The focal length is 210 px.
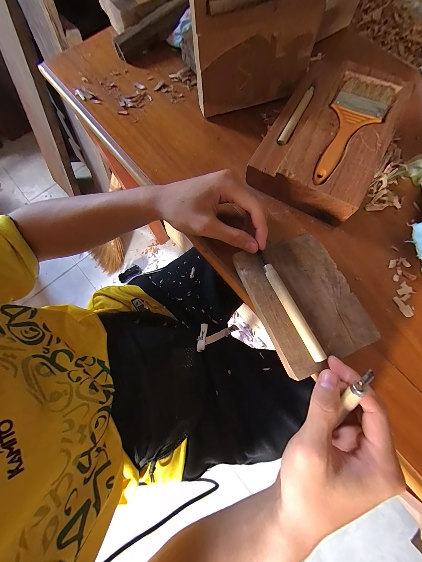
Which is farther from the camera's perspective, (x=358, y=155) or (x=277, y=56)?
(x=277, y=56)

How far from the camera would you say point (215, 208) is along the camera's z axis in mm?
221

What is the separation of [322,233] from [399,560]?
1.246 meters

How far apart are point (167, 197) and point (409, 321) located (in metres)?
0.318

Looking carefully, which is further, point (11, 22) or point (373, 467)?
point (11, 22)

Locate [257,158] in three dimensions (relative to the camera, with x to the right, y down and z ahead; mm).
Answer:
(62, -162, 271)

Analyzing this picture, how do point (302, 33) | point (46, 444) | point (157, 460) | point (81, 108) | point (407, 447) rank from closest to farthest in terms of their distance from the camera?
point (46, 444) → point (407, 447) → point (302, 33) → point (157, 460) → point (81, 108)

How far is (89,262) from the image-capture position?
3.355 ft

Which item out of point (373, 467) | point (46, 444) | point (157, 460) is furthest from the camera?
point (157, 460)

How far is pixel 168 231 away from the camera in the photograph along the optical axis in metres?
0.996

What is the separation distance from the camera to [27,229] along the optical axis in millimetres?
279

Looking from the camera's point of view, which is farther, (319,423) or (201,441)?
(201,441)

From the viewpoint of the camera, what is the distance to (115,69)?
0.385 metres

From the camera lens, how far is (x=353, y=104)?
27.5 centimetres

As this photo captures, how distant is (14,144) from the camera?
118.6 centimetres

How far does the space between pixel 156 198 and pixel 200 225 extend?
0.062 meters

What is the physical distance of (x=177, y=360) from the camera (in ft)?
1.088

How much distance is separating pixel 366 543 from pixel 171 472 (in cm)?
93.9

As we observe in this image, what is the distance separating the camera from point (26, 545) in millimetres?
158

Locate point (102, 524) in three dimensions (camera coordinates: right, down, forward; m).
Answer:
(-0.120, 0.271, 0.228)

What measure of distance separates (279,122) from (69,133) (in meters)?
1.181

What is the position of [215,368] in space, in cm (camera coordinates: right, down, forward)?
(0.8, 15.3, 35.7)

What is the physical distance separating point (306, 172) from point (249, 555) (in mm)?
393
